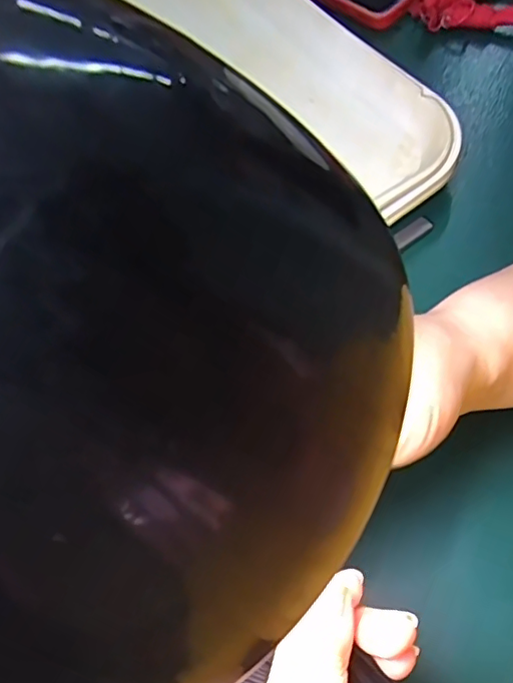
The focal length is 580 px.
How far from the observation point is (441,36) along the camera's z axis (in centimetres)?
44.4

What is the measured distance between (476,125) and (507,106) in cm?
2.5

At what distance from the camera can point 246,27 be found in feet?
1.435

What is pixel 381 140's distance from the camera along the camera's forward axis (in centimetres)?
37.8

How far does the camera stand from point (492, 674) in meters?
0.216

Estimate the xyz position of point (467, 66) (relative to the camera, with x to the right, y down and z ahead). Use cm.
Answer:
(14.9, -18.7, 41.8)

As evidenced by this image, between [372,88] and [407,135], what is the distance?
0.137 feet

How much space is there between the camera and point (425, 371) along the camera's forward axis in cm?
17.8

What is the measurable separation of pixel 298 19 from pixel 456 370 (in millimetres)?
322

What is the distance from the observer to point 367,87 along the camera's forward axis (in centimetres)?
39.0

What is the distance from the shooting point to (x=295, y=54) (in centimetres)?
41.9

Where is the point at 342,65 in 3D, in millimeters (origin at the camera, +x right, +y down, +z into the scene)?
(58, -174, 398)

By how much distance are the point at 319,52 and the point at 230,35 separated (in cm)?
6.9

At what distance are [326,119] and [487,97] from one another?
113mm

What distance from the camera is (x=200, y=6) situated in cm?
45.7

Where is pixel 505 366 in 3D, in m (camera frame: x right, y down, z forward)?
(0.091, 0.009, 0.202)

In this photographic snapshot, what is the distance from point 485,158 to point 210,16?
0.721 feet

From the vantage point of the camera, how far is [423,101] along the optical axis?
363 millimetres
